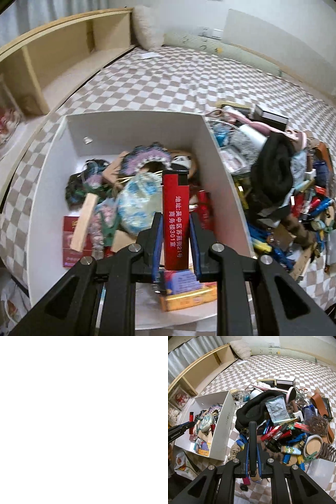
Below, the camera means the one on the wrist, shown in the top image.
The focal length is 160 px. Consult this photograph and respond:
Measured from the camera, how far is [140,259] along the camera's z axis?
0.233ft

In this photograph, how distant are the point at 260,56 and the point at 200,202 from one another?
4.149 ft

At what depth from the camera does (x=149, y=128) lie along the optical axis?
292mm

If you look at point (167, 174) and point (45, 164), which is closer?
point (167, 174)

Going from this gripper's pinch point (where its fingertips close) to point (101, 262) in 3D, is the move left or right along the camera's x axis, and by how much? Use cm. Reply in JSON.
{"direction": "left", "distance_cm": 4.1}

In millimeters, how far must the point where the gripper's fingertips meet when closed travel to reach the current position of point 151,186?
112

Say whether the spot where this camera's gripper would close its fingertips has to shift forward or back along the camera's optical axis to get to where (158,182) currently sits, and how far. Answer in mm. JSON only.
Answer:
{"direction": "forward", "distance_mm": 107}

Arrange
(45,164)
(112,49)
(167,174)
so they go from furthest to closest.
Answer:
(112,49)
(45,164)
(167,174)

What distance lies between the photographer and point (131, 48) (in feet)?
2.496

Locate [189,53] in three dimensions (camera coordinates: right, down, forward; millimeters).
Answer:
(124, -727, 803)

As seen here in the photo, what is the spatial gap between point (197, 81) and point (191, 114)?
1.361ft

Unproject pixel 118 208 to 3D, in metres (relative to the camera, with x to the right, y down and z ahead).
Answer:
(-0.072, 0.058, 0.216)

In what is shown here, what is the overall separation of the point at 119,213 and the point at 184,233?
0.437 ft

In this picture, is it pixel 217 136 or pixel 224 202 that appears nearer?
pixel 224 202

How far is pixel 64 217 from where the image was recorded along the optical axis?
21.8 cm

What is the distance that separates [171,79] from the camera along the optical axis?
1.854 feet

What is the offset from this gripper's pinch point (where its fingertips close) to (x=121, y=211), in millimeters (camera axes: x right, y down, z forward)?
(-70, 18, 83)

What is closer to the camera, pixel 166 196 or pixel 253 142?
pixel 166 196

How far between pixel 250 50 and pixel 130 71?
949 mm

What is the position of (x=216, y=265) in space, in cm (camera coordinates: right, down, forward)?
(2.4, 4.9, 6.6)

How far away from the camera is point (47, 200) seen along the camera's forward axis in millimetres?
173

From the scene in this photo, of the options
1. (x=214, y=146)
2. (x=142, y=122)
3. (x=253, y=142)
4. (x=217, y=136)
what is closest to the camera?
(x=214, y=146)

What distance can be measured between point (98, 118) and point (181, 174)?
8.75 inches

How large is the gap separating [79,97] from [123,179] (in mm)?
406

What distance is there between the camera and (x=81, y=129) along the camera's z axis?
26.7 cm

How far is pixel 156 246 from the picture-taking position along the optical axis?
8.0 centimetres

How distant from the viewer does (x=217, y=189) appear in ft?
0.779
